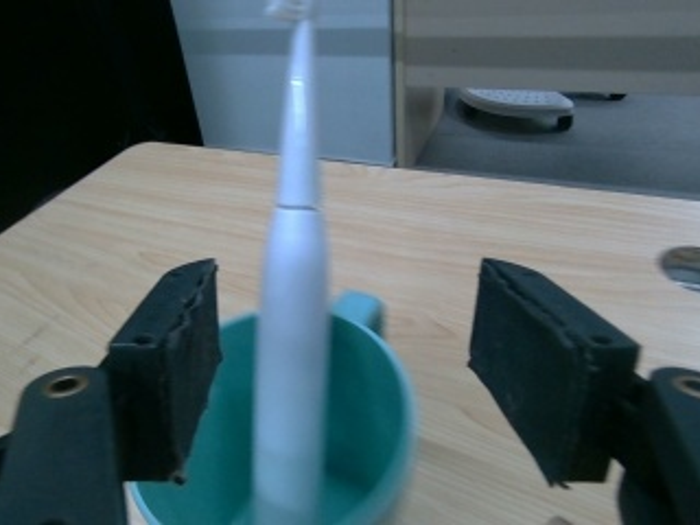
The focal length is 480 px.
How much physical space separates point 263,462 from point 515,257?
0.25 meters

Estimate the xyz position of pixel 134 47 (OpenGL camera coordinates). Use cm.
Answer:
(-58.3, 58.4, -123.1)

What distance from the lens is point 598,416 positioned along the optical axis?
7.3 cm

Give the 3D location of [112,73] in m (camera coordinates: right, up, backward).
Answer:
(-0.638, 0.510, -1.219)

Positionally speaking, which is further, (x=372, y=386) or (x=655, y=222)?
(x=655, y=222)

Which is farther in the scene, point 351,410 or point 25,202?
point 25,202

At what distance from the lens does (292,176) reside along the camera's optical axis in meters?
0.16

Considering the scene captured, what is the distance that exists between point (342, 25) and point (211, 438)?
1.32 meters

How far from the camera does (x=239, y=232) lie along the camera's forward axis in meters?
0.39

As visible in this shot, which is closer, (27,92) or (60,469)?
(60,469)

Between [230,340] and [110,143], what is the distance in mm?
1303

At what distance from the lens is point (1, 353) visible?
299 mm

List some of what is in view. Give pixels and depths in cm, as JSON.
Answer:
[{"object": "toothbrush", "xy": [296, 329], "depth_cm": 15.1}]

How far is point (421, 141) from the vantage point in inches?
67.12

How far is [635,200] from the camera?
38.7 cm

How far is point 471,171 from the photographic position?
1.60 metres

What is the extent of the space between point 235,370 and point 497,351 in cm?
11.6

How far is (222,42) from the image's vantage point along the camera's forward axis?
1374 mm
